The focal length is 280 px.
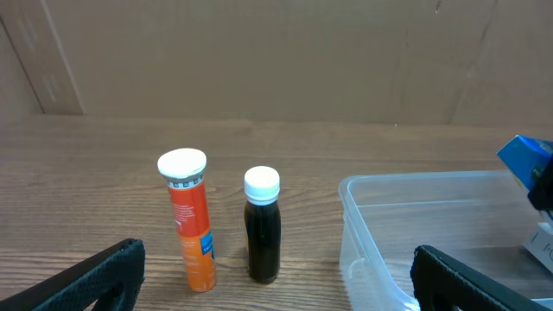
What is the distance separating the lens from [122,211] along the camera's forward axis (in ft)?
1.17

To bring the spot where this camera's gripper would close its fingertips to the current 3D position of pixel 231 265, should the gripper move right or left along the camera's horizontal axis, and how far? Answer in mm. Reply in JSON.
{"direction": "left", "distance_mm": 48}

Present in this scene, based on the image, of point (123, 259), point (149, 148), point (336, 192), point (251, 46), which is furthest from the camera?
point (251, 46)

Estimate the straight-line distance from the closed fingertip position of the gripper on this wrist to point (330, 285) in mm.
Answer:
207

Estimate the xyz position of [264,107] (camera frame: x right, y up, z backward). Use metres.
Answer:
(-0.029, 0.105, -0.607)

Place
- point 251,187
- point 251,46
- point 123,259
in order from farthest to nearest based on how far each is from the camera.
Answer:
1. point 251,46
2. point 251,187
3. point 123,259

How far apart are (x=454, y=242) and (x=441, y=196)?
0.08 meters

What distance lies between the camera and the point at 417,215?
302mm

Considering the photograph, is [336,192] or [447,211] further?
[336,192]

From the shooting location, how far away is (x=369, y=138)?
0.55m

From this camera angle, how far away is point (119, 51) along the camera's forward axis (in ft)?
1.81

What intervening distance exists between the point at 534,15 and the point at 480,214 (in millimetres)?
438

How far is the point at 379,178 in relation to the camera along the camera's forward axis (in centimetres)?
26.4

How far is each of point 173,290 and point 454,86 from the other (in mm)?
617

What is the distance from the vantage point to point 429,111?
0.60 metres

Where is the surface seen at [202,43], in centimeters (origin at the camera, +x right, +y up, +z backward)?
(-14.5, 21.7, -53.9)

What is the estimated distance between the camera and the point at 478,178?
0.916ft

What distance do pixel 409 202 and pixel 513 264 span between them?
13.6 cm

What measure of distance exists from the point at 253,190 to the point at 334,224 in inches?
6.31

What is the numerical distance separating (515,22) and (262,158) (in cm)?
52.1

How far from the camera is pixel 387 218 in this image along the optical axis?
0.29 m

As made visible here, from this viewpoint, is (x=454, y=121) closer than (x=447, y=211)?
No

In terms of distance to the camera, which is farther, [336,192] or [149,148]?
[149,148]

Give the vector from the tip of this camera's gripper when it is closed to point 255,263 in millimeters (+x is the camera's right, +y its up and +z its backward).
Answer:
(-20, -67, -166)

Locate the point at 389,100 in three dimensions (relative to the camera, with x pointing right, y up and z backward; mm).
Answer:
(235, 118, -592)

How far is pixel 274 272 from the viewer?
10.67 inches

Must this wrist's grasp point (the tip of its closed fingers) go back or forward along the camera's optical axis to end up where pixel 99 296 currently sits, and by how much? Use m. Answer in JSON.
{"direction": "back", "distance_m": 0.022}
